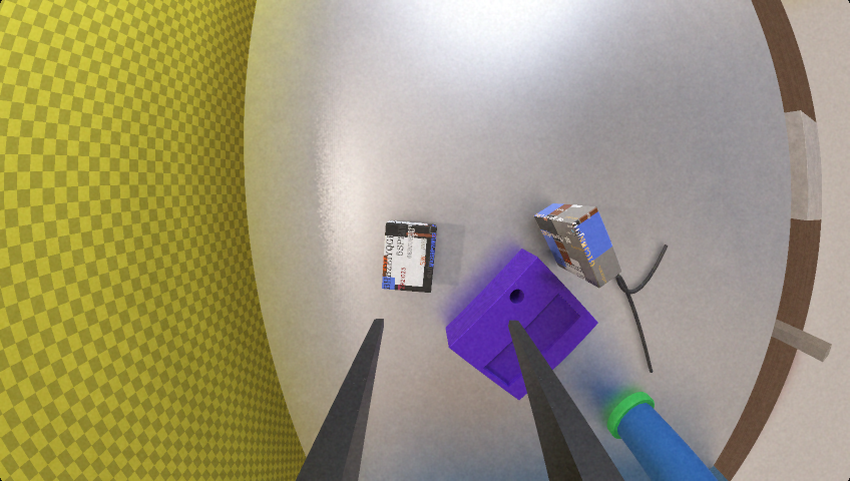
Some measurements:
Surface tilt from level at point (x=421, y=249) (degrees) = 0°
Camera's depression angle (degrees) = 82°
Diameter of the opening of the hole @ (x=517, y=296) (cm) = 1.5 cm
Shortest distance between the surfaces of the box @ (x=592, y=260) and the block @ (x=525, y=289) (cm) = 1.6 cm
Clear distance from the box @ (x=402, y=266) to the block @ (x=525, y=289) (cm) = 5.0 cm
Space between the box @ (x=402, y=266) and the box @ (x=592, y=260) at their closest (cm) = 11.0 cm
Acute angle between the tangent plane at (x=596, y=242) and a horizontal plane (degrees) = 0°
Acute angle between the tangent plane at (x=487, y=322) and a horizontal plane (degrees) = 0°
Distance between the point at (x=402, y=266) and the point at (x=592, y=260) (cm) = 17.8 cm
